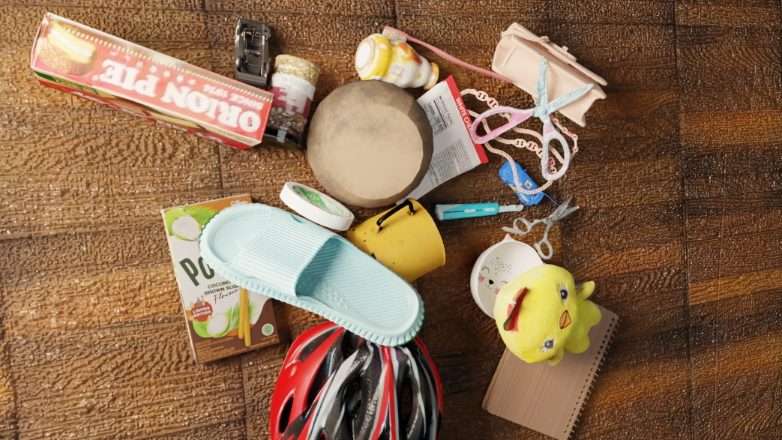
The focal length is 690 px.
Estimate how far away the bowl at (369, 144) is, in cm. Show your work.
Edges: (369, 80), (369, 208)
Actual span across the line of sight ~ 15.9 cm
Span in pixels = 208 - 80 = 128 px
Depth = focal length * actual span / span in pixels = 690 * 15.9 / 128 = 85.7 cm
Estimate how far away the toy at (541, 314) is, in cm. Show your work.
Edges: (493, 314), (601, 314)
Actual span across the line of sight ~ 14.6 cm
Span in pixels = 601 - 493 = 108 px
Depth = focal length * actual span / span in pixels = 690 * 14.6 / 108 = 93.3 cm
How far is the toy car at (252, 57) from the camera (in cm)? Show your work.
Edges: (254, 21), (251, 85)
Actual span across the line of sight ~ 7.7 cm
Span in pixels = sqrt((254 - 251)**2 + (85 - 21)**2) = 64 px
Depth = focal length * actual span / span in pixels = 690 * 7.7 / 64 = 83.0 cm
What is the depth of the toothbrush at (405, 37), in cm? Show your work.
Edges: (383, 28), (511, 83)
Actual span across the line of sight ~ 18.4 cm
Span in pixels = sqrt((511 - 383)**2 + (83 - 28)**2) = 139 px
Depth = focal length * actual span / span in pixels = 690 * 18.4 / 139 = 91.3 cm
